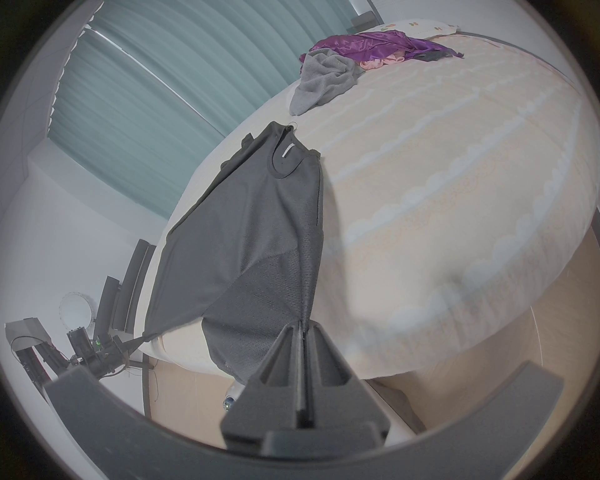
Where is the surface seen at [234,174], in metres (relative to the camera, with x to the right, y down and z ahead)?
(-0.162, -0.163, 0.371)

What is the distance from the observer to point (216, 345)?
5.63 inches

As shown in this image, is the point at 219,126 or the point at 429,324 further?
the point at 219,126

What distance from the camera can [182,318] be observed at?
0.233 meters

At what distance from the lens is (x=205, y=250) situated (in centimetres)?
27.8

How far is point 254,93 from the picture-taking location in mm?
1124

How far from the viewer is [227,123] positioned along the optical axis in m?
1.297

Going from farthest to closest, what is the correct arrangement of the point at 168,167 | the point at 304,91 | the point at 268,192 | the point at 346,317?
the point at 168,167 → the point at 304,91 → the point at 268,192 → the point at 346,317

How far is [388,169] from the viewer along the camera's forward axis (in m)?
0.142

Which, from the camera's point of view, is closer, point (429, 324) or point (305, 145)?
point (429, 324)

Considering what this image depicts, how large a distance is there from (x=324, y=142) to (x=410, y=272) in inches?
8.54

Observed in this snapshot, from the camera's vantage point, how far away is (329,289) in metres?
0.125

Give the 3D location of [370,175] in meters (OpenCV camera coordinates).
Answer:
(0.073, -0.066, 0.152)

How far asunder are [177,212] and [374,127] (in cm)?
100.3

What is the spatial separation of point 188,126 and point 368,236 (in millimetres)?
1972

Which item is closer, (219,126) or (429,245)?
(429,245)

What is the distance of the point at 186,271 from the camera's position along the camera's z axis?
0.966ft

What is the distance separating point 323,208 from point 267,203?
85mm

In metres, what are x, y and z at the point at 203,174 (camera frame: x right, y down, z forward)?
(-0.531, -0.364, 0.777)

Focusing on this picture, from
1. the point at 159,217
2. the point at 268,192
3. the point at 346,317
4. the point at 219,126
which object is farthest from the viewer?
the point at 159,217

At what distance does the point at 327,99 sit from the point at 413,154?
0.294m

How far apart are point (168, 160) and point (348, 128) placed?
2.176m

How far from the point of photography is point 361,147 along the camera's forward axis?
17.9cm
